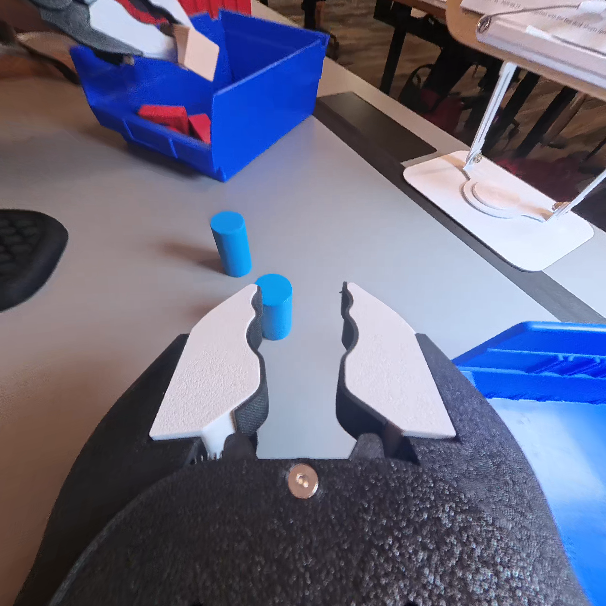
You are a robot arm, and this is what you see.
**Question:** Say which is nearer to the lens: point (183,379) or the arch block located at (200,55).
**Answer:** point (183,379)

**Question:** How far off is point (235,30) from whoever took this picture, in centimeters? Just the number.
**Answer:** 44.0

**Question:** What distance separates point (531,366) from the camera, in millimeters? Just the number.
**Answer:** 168

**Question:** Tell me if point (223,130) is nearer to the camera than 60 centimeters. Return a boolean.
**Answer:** true

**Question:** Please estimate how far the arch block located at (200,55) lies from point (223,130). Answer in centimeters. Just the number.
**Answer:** 6.2

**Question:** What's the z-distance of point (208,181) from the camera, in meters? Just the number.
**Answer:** 0.349

